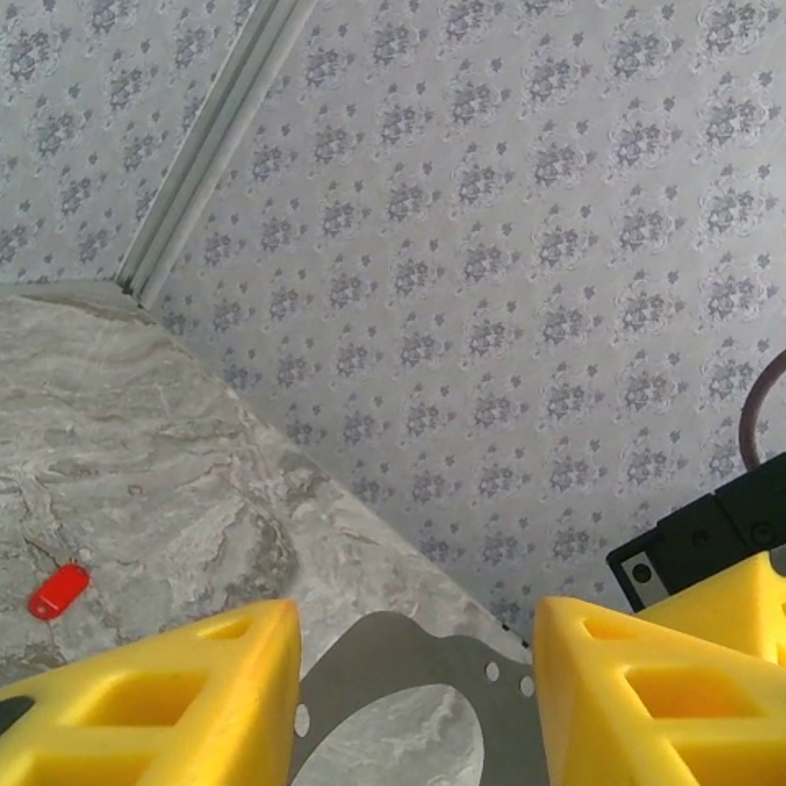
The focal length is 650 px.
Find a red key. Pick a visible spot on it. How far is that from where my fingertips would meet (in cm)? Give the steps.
Where the fingertips would meet: at (414, 635), depth: about 9.3 cm
Red key: at (67, 582), depth: about 43.5 cm
Forward = object depth - fingertip depth = 43.5 - 9.3 = 34.2 cm
Right of the fingertips: about -23.2 cm
Down from the fingertips: about 9.3 cm
Total distance = sqrt(forward^2 + right^2 + down^2) = sqrt(34.2^2 + (-23.2)^2 + 9.3^2) = 42.4 cm
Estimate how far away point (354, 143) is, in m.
0.758
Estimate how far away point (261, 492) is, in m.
0.651
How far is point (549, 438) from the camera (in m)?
0.751
